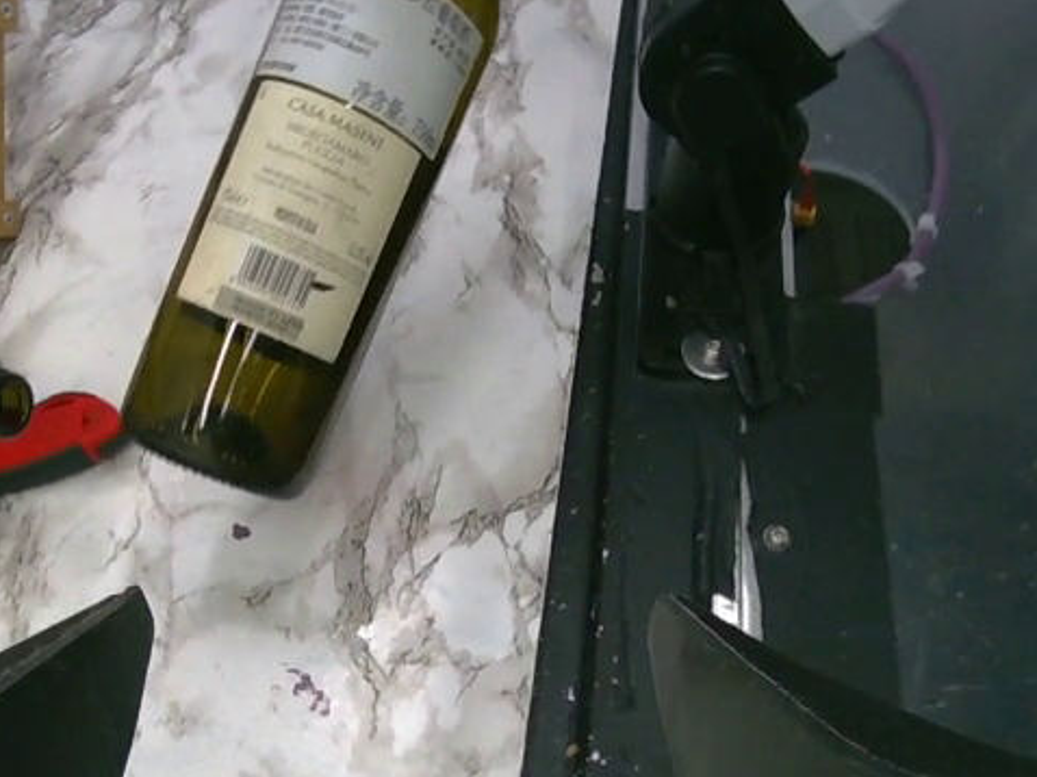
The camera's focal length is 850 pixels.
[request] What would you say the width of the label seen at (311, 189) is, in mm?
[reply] 57 millimetres
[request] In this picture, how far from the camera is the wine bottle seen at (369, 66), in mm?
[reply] 273 millimetres
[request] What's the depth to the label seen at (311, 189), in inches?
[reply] 10.9 inches
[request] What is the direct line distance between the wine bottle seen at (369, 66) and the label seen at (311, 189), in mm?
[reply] 43 millimetres
